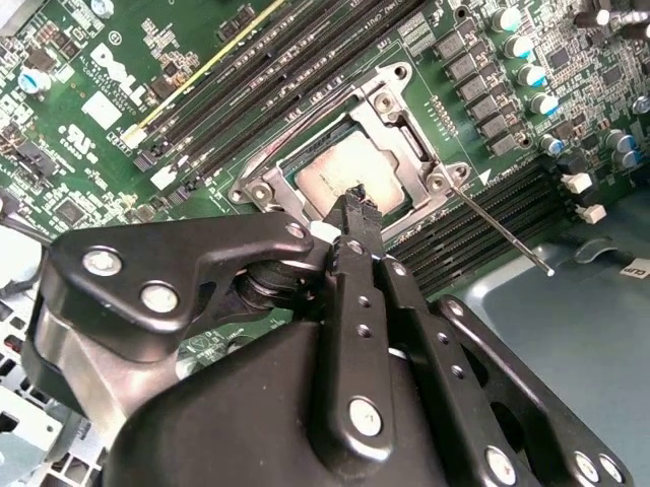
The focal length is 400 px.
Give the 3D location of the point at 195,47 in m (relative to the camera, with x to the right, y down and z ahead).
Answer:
(-0.054, -0.081, 0.167)

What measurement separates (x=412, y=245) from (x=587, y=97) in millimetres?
104

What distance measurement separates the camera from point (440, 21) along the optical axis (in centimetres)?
16.4

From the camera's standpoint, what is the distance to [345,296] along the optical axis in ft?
0.303

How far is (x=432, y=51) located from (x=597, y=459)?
15.3 cm

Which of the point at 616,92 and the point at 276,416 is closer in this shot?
the point at 276,416

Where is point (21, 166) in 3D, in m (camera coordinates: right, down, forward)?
(-0.144, -0.036, 0.189)

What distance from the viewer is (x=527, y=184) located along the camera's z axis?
0.649 ft

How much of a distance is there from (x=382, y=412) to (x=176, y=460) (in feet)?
0.106

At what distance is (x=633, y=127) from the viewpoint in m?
0.186

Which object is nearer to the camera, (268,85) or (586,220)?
(268,85)

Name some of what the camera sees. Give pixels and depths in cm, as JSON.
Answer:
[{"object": "cpu", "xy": [345, 172], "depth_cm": 18.6}, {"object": "lowered cover", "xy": [403, 121], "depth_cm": 18.3}, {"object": "lever", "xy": [508, 233], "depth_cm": 15.3}]

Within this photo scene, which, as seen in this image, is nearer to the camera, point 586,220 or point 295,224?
point 295,224

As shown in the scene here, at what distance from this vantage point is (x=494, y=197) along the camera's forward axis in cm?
19.7

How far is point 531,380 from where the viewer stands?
10.2cm

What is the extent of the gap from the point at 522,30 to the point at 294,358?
0.547 feet

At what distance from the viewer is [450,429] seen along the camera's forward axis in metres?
0.072

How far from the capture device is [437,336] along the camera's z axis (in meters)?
0.094
